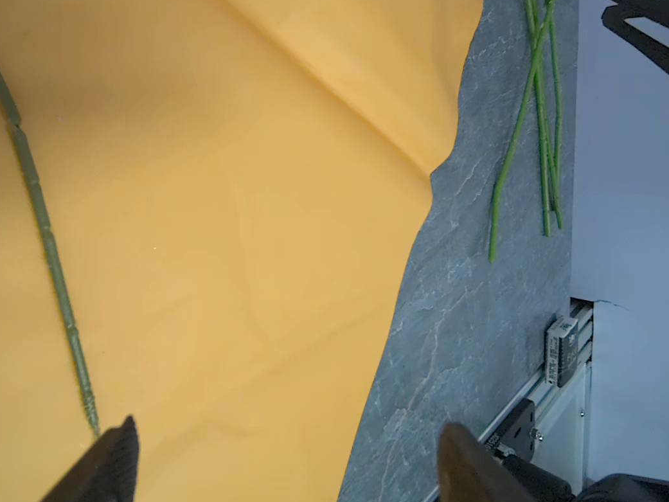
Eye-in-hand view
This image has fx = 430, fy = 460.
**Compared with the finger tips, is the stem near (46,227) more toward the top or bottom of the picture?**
top

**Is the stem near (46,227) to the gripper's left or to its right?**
left

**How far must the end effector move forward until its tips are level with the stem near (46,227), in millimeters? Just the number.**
80

